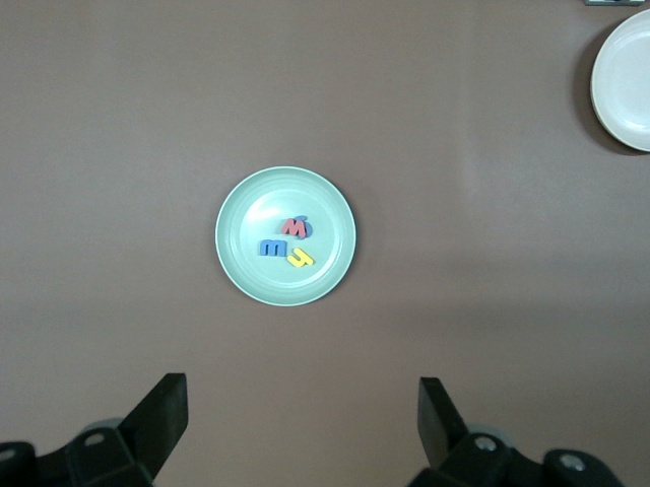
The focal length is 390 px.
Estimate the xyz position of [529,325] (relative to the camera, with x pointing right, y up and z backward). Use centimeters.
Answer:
(30.8, -11.8, -59.9)

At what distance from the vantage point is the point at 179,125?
1.886 ft

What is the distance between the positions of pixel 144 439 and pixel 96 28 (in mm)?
648

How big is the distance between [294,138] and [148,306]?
33.4cm

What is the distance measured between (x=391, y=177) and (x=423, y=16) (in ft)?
0.77

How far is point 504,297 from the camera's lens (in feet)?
1.96

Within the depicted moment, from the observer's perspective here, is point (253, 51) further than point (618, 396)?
No

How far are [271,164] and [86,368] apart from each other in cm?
42.0

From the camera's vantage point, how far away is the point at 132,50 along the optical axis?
1.862ft

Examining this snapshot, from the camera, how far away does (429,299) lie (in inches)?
23.41

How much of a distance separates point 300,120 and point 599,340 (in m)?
0.57

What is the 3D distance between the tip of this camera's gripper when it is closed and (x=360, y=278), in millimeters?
431

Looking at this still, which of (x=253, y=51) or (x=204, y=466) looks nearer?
(x=253, y=51)

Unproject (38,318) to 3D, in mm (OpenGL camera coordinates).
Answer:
(-440, -106, -591)

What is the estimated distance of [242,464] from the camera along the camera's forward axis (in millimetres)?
609

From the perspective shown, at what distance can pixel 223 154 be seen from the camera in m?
0.58

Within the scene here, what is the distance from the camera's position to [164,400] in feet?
0.43

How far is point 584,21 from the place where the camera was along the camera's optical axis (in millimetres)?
571

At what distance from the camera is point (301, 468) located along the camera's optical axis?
61.0 centimetres

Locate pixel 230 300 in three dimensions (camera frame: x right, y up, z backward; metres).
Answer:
(-0.148, -0.080, -0.593)

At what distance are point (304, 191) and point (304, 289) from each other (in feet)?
0.47

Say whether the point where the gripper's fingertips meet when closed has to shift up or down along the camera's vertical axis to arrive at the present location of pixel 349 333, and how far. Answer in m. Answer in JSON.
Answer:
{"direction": "down", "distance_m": 0.067}

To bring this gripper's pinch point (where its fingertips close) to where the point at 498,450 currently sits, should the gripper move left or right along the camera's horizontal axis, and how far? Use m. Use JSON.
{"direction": "right", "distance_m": 0.055}

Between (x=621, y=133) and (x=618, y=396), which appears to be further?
(x=618, y=396)

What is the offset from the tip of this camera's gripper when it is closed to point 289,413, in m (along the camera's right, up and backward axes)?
(-0.049, -0.193, -0.440)
